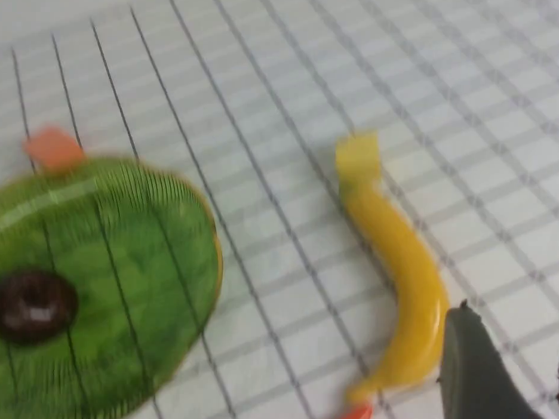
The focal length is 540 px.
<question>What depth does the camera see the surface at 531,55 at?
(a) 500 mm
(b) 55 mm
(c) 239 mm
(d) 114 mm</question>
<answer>a</answer>
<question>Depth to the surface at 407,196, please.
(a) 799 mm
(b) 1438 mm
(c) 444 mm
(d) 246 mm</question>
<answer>c</answer>
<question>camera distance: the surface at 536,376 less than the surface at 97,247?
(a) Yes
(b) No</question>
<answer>a</answer>
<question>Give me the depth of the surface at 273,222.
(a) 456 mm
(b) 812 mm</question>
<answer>a</answer>
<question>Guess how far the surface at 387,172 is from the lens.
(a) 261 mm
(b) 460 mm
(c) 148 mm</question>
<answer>b</answer>
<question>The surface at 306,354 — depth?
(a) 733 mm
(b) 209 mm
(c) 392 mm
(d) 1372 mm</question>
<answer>c</answer>
